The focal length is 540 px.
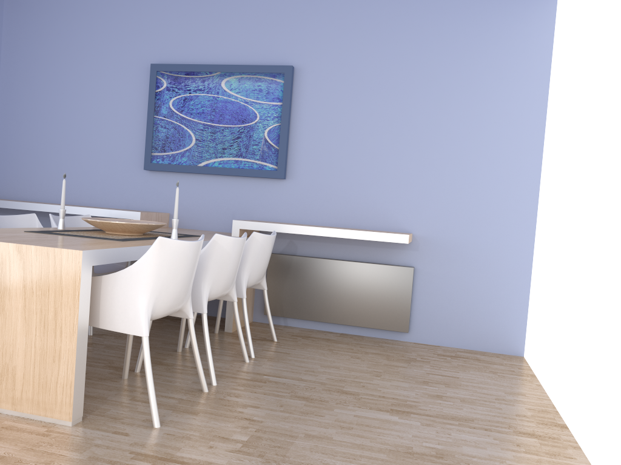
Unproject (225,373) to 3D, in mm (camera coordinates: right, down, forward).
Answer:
(-478, 795, 3019)

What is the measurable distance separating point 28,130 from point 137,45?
1.32 m

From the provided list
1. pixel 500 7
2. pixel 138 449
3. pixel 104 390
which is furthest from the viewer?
pixel 500 7

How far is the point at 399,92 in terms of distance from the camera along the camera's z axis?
4.15 meters

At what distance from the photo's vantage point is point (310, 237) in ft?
14.2

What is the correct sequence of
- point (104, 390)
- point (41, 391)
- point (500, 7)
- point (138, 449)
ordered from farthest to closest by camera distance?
point (500, 7) > point (104, 390) > point (41, 391) > point (138, 449)

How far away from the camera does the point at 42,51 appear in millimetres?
4890

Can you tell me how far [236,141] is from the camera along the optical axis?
4396 millimetres

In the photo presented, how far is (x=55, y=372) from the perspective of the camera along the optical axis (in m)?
2.19

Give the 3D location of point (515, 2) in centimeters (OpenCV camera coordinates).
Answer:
(150, -169, 394)

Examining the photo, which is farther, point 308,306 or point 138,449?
point 308,306

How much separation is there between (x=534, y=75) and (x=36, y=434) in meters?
3.79

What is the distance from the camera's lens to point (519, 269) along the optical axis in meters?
3.97

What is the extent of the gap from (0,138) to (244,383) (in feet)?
12.2

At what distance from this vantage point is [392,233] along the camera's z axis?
3.75 metres

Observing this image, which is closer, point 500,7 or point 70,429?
point 70,429

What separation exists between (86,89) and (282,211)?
212 centimetres

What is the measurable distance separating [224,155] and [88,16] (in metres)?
1.84

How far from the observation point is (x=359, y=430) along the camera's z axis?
2.37m

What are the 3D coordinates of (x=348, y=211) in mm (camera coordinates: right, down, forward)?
(300, -166, 4259)

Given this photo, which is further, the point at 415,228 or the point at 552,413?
the point at 415,228

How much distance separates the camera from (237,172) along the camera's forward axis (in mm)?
4398

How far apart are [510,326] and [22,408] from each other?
10.5 feet
